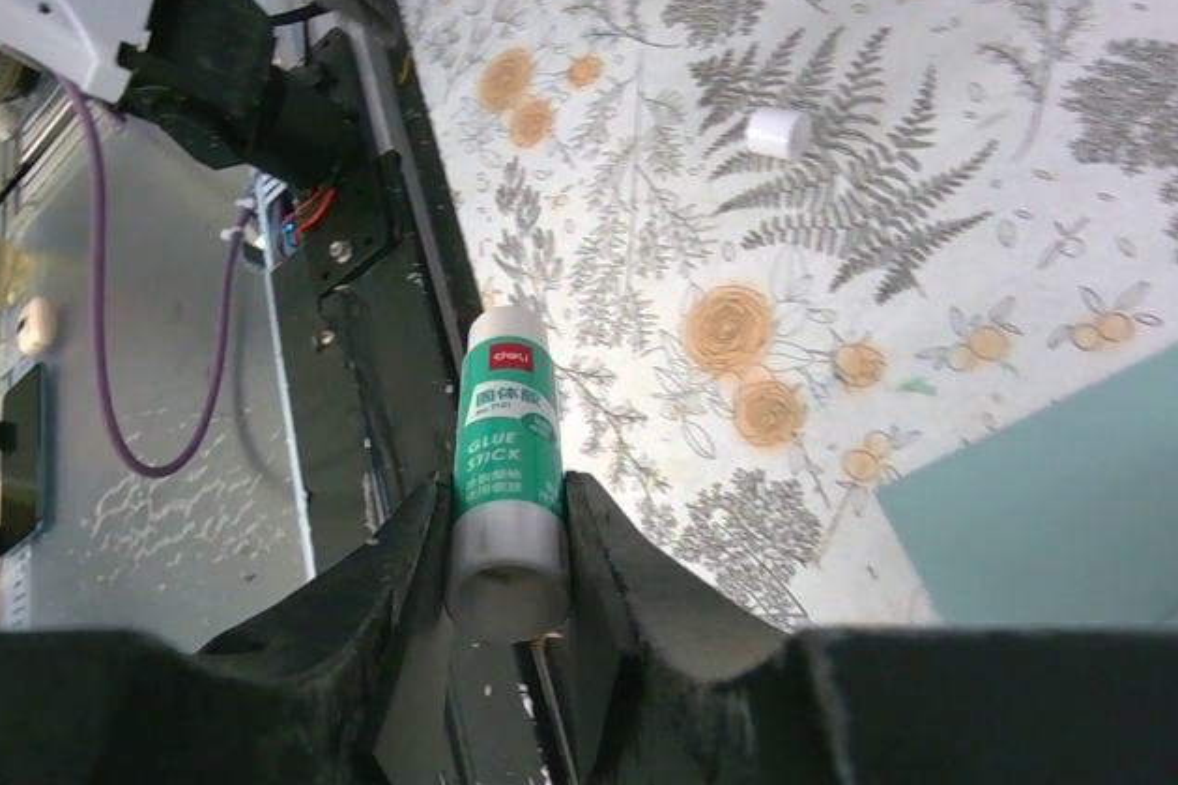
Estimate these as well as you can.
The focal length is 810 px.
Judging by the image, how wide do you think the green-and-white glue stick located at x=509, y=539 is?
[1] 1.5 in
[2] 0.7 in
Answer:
[2]
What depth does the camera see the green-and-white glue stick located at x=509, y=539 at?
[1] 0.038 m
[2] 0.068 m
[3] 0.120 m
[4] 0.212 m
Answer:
[3]
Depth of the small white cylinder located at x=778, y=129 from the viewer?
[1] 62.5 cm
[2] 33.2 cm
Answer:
[2]
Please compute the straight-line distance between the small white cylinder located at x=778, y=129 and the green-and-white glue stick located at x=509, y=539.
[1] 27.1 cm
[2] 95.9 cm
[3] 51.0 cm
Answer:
[1]
